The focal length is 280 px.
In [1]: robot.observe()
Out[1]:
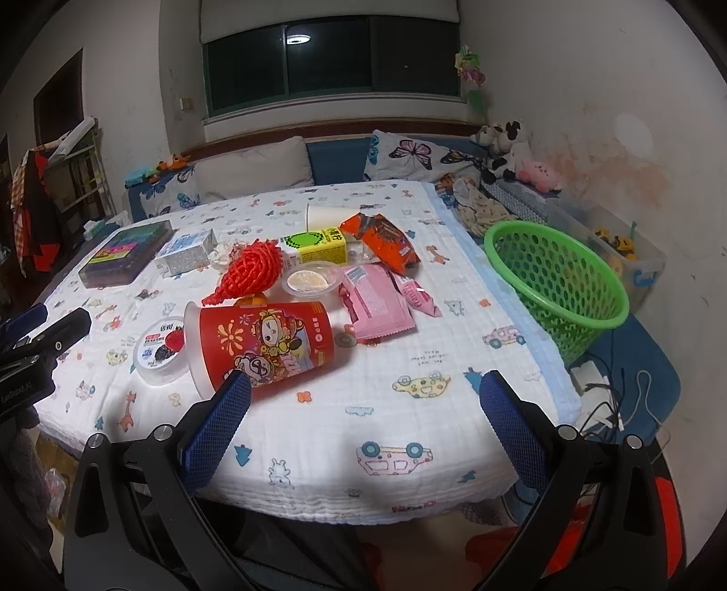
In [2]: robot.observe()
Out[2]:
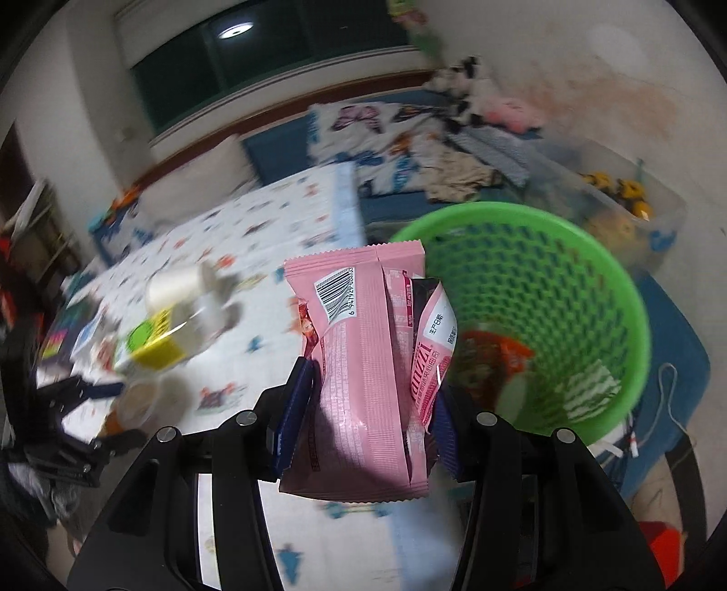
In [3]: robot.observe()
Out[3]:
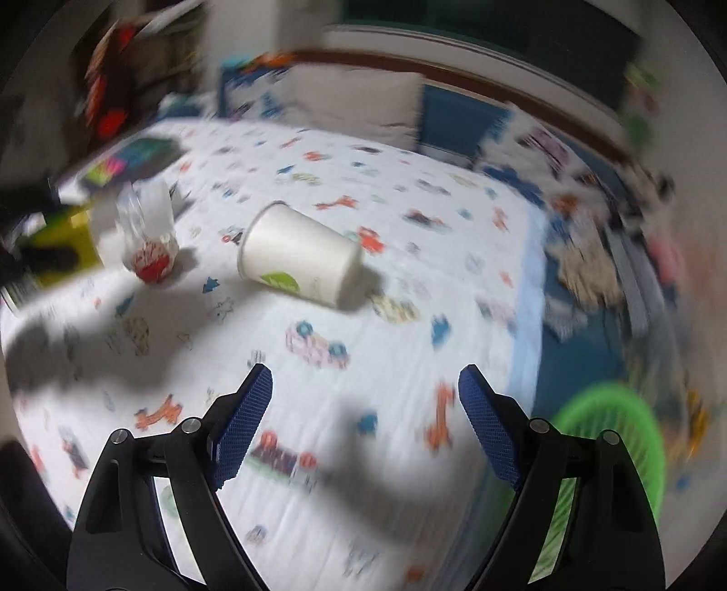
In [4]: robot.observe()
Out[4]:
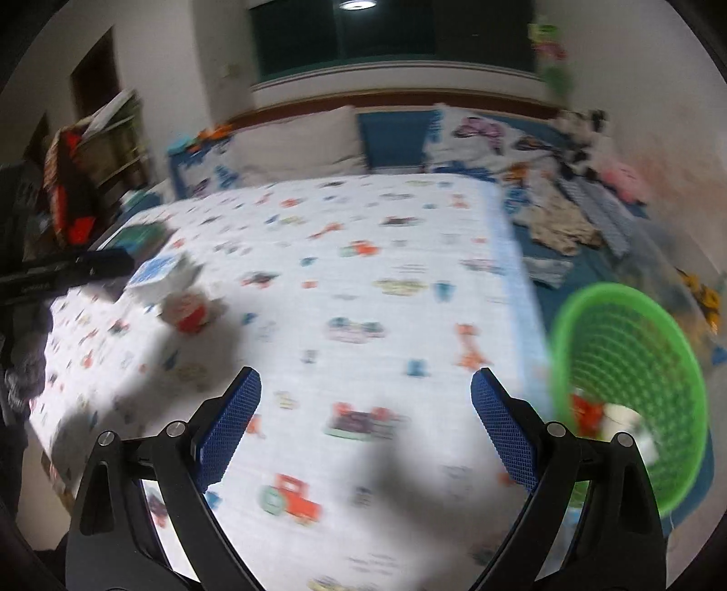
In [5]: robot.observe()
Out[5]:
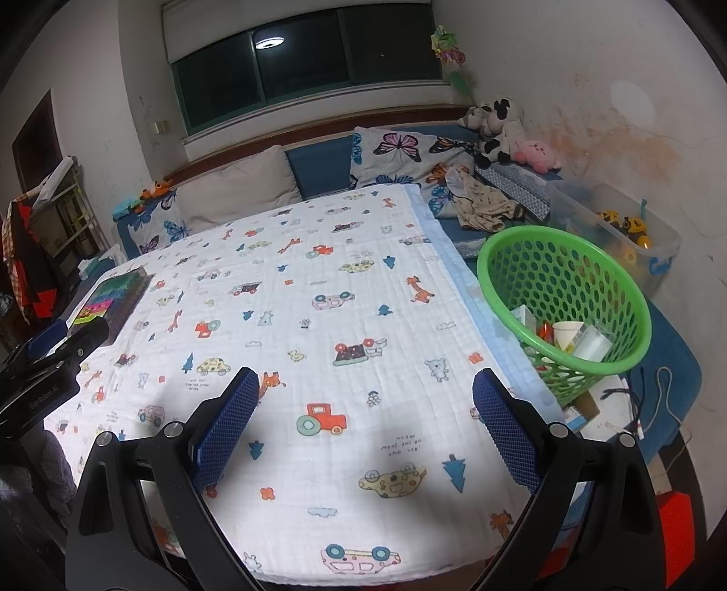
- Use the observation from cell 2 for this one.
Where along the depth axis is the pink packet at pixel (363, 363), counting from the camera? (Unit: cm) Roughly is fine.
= 11
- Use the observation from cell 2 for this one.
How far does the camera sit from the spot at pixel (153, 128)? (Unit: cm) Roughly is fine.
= 144
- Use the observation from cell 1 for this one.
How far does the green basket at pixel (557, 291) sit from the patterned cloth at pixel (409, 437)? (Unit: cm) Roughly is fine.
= 47
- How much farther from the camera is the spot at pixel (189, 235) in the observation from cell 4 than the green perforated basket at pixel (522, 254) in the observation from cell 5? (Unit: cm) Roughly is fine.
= 6
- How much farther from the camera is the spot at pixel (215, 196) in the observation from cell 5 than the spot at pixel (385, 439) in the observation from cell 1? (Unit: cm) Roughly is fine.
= 93
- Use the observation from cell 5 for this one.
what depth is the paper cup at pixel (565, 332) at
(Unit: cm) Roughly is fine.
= 36
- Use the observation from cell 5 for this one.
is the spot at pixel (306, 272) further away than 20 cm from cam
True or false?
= True.
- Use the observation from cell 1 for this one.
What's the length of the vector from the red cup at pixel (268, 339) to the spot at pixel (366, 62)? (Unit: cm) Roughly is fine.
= 233
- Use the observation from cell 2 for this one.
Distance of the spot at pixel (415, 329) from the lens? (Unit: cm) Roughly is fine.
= 12
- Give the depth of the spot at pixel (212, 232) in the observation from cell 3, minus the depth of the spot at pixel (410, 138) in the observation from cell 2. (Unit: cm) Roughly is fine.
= -74
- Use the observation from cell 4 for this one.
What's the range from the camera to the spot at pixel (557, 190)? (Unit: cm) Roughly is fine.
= 89
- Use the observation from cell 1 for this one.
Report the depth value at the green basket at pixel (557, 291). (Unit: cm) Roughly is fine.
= 48
